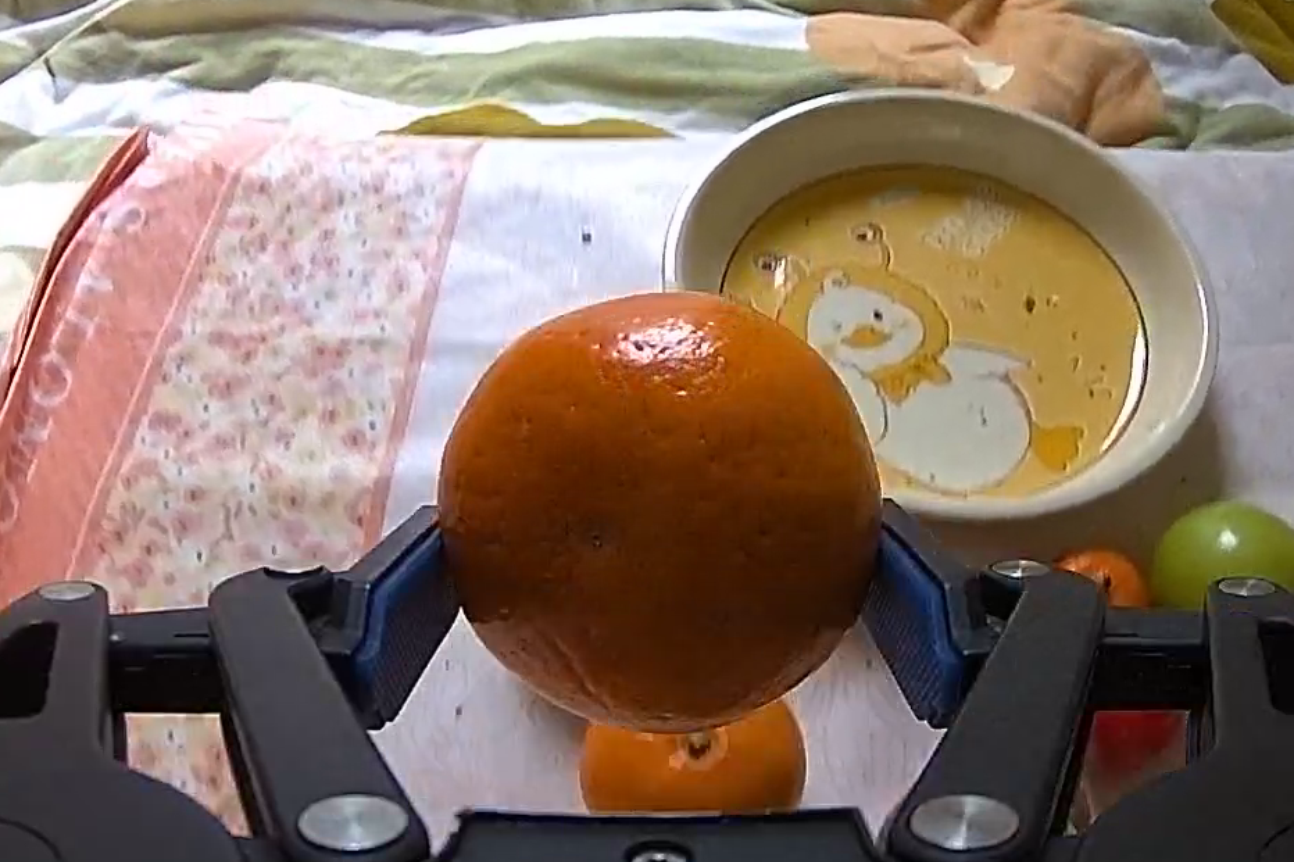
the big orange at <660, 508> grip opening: 5.5 centimeters.
